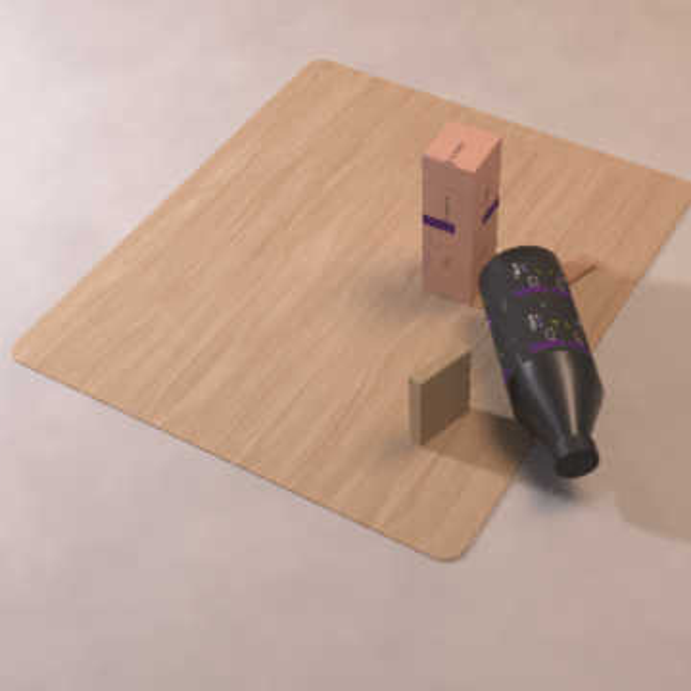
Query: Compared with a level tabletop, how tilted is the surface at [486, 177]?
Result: approximately 89 degrees
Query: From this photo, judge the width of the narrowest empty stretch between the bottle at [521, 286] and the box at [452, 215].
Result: approximately 7 mm
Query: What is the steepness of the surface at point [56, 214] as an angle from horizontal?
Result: approximately 0 degrees
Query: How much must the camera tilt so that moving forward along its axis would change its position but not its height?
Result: approximately 47 degrees
